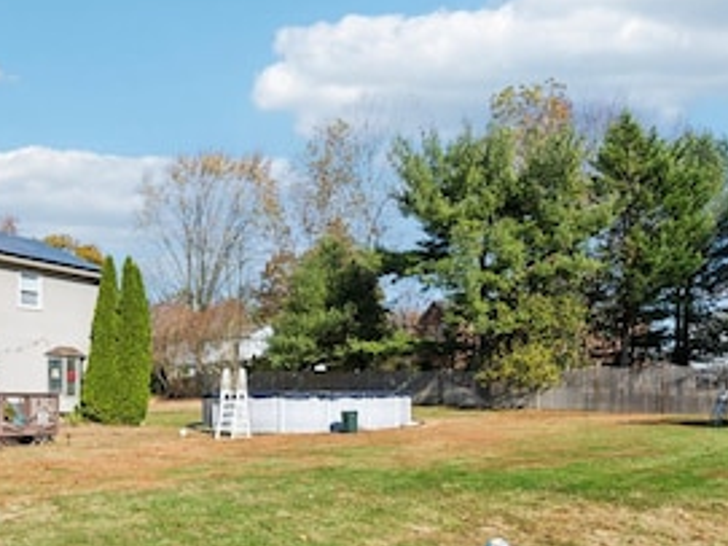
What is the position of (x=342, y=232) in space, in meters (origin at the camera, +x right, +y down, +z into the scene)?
(-1.13, -1.92, 44.99)

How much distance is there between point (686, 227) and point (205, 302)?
954 inches

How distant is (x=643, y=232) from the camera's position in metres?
35.2

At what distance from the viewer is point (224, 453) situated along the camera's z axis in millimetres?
16696

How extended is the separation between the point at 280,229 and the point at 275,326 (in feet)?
30.9

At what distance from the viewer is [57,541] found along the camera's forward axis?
7.76 metres

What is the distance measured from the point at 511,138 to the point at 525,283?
17.4 feet

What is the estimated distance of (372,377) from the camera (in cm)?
3797

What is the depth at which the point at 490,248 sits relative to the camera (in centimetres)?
3422

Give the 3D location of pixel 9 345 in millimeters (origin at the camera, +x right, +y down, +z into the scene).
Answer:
(-10138, 2101, 25805)

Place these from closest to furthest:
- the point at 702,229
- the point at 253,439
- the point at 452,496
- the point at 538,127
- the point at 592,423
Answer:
the point at 452,496
the point at 253,439
the point at 592,423
the point at 702,229
the point at 538,127

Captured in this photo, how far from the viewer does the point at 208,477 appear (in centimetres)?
1257

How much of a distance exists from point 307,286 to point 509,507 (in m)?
28.3

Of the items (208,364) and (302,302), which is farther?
(208,364)

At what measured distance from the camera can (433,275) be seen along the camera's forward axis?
34499 millimetres

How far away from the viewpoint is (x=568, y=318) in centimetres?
3319

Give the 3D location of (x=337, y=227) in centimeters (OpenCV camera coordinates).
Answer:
(-138, -218, 4507)

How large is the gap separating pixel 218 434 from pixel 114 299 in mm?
6689

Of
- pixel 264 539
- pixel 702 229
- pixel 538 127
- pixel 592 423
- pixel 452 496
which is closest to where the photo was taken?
pixel 264 539

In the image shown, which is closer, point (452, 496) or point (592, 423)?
point (452, 496)

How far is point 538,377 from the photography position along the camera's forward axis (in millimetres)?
32729

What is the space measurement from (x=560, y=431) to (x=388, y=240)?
2083cm

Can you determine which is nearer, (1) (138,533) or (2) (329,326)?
(1) (138,533)
